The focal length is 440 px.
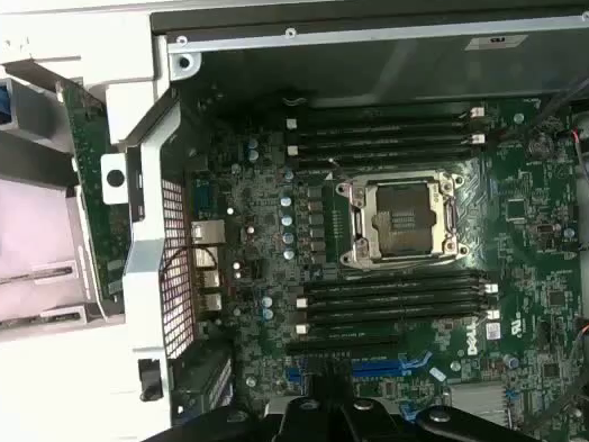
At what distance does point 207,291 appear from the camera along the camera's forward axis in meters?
0.336

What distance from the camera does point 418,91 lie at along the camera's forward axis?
0.326 metres

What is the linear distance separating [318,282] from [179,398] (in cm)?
15.3

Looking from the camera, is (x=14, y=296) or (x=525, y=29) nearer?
(x=525, y=29)

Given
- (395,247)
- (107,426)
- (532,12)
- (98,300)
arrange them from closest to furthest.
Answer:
(532,12), (98,300), (395,247), (107,426)

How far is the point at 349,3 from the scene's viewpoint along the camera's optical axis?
0.204m

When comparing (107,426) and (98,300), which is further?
(107,426)

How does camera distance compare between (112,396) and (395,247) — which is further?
(112,396)

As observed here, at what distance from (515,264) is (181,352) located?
263mm

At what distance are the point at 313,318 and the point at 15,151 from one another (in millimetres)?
236

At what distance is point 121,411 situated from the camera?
371mm

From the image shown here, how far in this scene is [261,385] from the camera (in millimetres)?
351

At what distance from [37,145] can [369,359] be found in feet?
0.967

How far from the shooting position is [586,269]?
35.0cm

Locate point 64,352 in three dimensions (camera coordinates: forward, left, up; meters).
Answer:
(0.374, 0.195, -0.112)

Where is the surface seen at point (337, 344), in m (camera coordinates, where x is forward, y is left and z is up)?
(0.347, -0.034, -0.098)

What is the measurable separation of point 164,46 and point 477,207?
260 millimetres

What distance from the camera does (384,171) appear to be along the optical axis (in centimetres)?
35.0

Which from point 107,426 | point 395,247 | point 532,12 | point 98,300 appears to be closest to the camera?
point 532,12

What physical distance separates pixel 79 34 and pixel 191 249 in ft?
0.514

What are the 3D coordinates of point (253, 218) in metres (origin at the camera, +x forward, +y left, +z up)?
(0.352, 0.032, 0.002)

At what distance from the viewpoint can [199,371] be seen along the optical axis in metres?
0.279

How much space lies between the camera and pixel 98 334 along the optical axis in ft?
1.227
